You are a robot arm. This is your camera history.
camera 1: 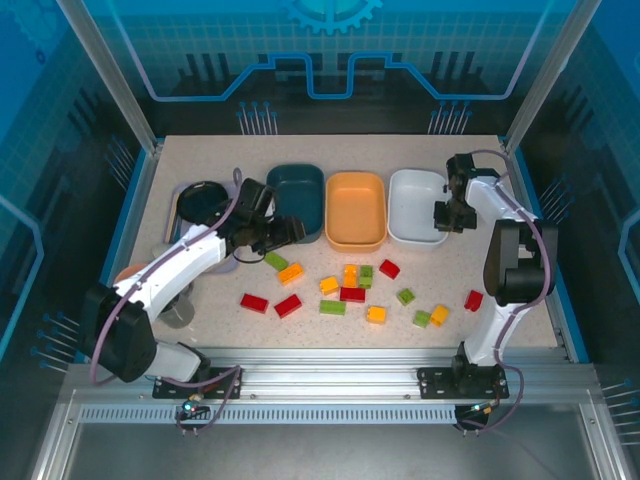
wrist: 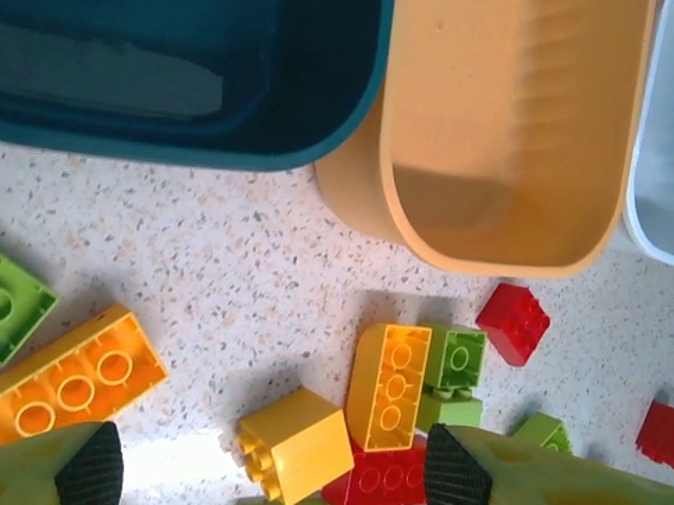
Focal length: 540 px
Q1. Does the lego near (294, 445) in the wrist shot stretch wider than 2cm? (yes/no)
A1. yes

